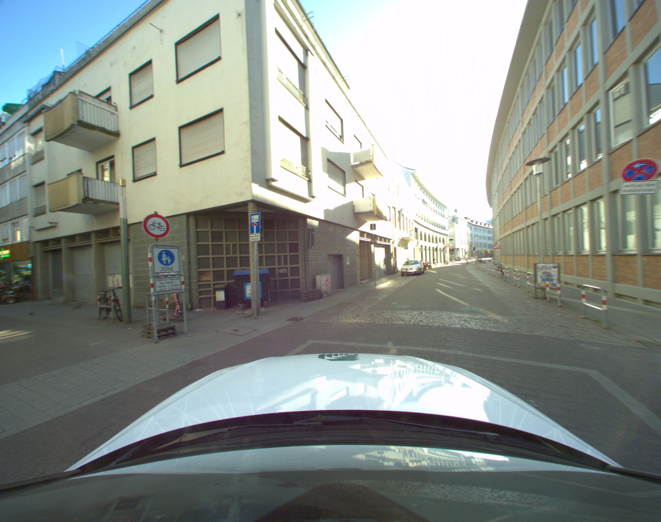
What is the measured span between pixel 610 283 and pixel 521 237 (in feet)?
42.5

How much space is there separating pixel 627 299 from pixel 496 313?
4.53 meters

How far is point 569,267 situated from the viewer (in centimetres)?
1100

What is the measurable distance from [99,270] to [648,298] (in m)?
21.2

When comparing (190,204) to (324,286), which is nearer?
(190,204)

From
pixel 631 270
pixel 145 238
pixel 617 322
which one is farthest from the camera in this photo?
pixel 145 238

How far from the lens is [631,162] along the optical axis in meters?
4.23

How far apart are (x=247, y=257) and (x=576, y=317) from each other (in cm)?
1039

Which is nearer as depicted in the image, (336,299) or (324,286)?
(336,299)

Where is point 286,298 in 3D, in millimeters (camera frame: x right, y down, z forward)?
(-2099, 1632, 10598)

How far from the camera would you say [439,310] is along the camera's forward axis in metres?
6.96

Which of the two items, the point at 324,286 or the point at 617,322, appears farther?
the point at 324,286

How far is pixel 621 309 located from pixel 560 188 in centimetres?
736

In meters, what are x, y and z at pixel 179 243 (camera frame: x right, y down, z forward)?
(-5.96, -0.62, 9.44)

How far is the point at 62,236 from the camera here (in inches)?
545

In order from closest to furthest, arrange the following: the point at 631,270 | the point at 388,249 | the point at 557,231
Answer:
the point at 631,270
the point at 557,231
the point at 388,249

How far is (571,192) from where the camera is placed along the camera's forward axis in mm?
10408

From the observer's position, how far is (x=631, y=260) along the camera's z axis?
23.6 feet

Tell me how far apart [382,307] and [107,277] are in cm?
1412

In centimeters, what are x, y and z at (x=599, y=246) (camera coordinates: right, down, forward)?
(947, -46, 887)

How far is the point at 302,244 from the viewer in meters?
10.8

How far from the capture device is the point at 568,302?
778cm

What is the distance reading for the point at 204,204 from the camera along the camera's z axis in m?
8.68
